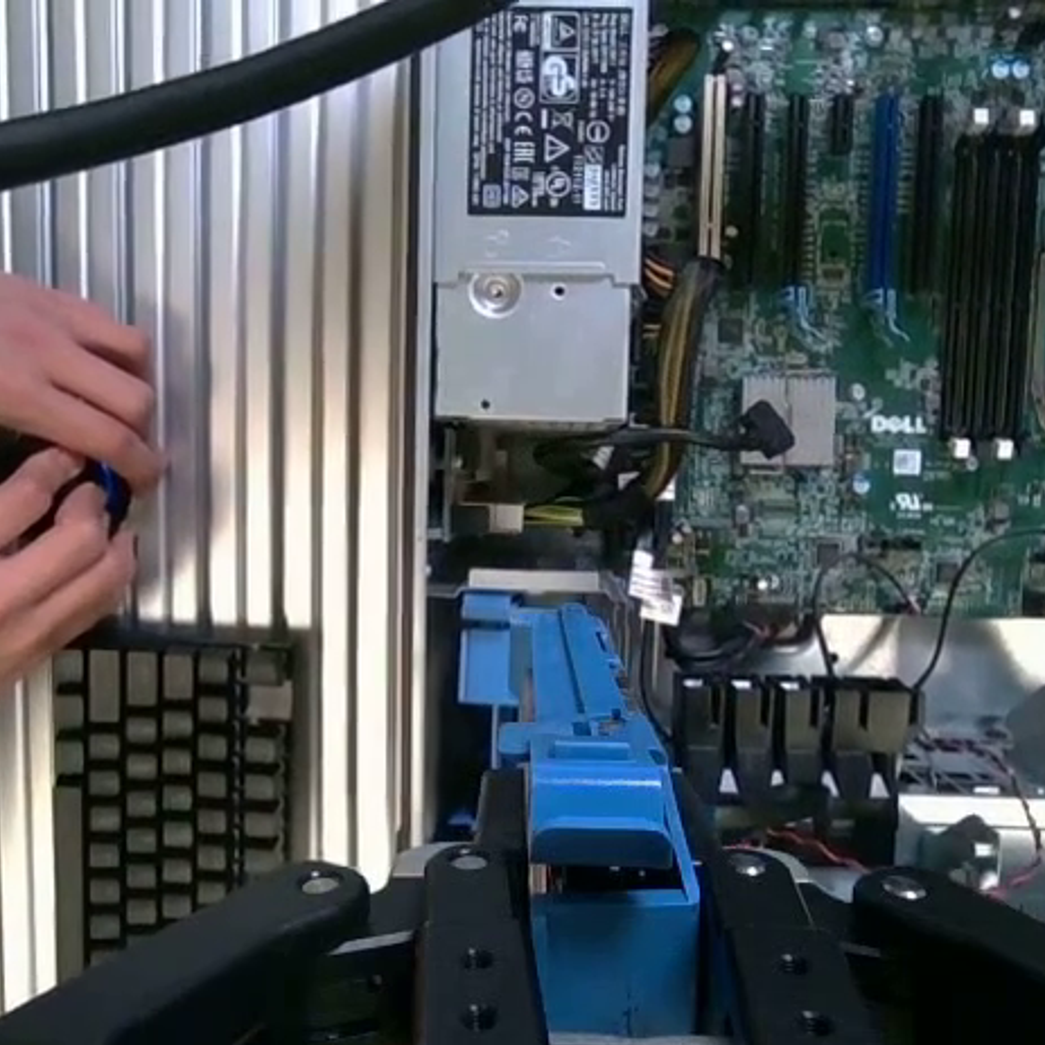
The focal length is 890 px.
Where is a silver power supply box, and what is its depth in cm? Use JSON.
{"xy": [531, 226], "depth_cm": 28.2}
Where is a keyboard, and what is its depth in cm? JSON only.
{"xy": [170, 793], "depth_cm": 44.7}
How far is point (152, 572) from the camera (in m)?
0.47
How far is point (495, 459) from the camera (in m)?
0.43
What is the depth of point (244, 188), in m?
0.45
